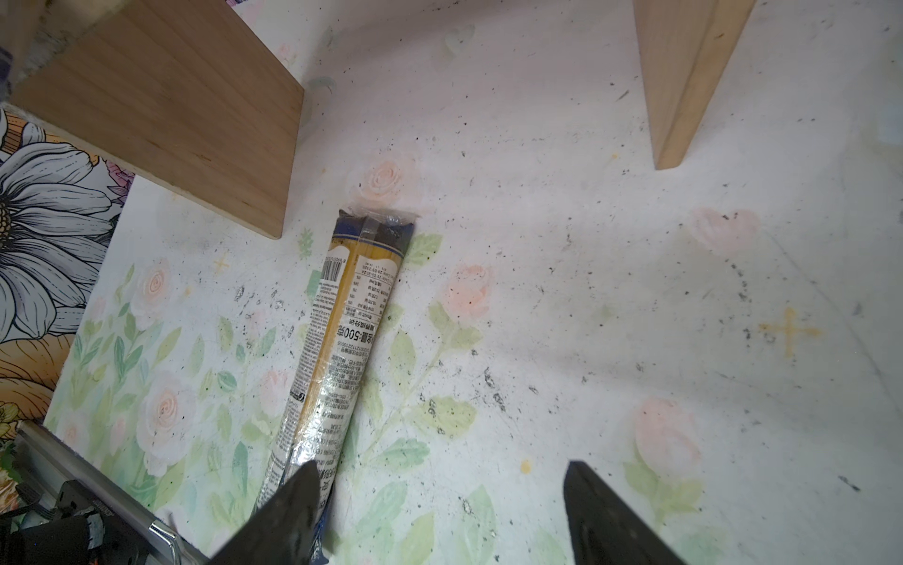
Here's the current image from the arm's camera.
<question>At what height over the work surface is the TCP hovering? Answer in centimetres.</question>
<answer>14.8 centimeters</answer>
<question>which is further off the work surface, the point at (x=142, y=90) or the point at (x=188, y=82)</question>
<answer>The point at (x=142, y=90)</answer>
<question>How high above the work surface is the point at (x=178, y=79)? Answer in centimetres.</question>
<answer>12.3 centimeters</answer>
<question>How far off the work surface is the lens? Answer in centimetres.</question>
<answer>24.4 centimeters</answer>
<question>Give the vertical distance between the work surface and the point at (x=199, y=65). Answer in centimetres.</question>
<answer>11.1 centimeters</answer>
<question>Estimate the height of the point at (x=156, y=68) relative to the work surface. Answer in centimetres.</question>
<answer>13.8 centimeters</answer>
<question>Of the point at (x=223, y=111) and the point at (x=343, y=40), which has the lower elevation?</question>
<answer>The point at (x=343, y=40)</answer>
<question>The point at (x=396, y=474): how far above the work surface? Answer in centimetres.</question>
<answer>0.0 centimeters</answer>
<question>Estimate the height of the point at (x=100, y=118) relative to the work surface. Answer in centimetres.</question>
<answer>16.0 centimeters</answer>
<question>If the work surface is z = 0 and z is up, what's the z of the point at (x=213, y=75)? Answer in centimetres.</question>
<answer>9.9 centimeters</answer>
